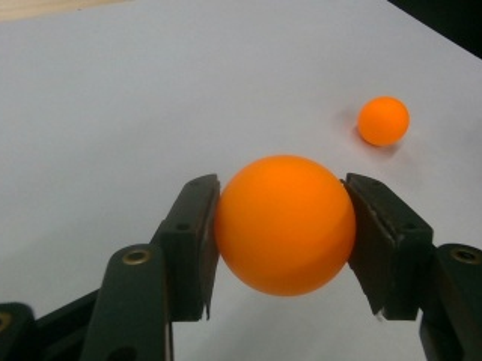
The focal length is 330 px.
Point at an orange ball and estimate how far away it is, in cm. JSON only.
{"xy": [283, 217], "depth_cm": 6.8}
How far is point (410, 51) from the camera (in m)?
0.40
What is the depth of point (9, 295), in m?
0.15
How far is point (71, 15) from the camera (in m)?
0.29
